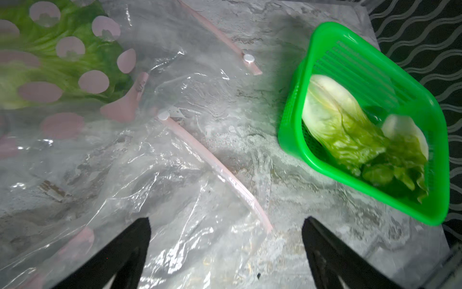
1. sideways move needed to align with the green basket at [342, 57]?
0.245 m to the right
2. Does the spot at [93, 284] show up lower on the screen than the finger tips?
yes
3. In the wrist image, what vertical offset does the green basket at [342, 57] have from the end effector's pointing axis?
0.073 m up
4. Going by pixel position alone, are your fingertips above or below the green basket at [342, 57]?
below
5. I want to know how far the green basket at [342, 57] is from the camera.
0.345 m
